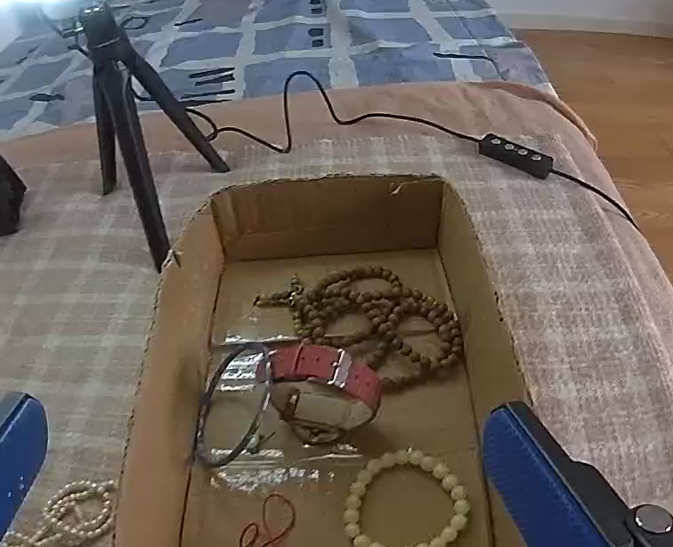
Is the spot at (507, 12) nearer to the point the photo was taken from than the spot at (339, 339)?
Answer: Nope
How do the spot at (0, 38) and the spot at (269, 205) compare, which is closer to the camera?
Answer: spot at (269, 205)
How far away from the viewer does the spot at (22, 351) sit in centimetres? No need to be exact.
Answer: 35
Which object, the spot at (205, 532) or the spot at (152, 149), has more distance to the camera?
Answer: spot at (152, 149)
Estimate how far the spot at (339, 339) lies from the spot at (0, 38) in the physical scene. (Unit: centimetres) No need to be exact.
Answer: 113
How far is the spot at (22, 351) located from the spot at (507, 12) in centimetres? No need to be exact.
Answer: 168
